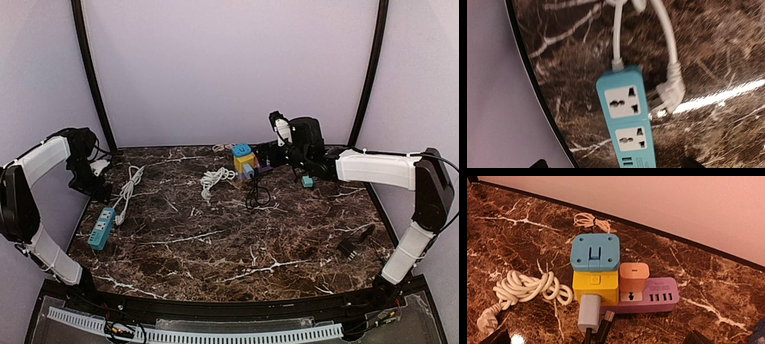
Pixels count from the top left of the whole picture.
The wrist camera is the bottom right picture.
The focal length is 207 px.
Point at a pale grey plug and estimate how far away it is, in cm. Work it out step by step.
Position in the image: (589, 312)
Edges: (578, 312), (600, 314)
Size in the image = √((600 - 578)² + (314 - 312)²) = 22 px
Real size ≈ 2.8 cm
Distance from the camera = focal length × real size / size in the image = 207 × 2.8 / 22 = 26.3 cm
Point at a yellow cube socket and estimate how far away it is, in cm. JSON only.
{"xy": [595, 286], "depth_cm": 25.8}
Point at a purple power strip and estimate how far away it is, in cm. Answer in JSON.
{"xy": [654, 298], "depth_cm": 30.5}
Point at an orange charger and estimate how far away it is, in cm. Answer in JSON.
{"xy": [633, 275], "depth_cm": 28.7}
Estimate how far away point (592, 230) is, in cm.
45.4
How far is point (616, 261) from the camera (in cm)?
26.0
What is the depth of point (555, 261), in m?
0.399
